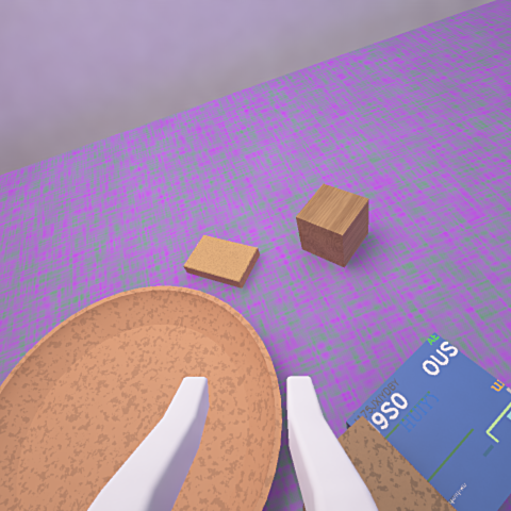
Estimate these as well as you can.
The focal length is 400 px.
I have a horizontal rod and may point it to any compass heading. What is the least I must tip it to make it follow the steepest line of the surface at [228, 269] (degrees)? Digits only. 0
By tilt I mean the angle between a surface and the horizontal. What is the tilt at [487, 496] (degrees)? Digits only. 0
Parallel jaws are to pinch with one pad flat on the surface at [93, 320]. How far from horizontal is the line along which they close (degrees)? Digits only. 46
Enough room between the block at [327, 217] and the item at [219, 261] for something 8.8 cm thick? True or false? False
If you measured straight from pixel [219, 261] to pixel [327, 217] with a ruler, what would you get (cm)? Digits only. 11.2
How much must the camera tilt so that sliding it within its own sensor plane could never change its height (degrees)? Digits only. 40
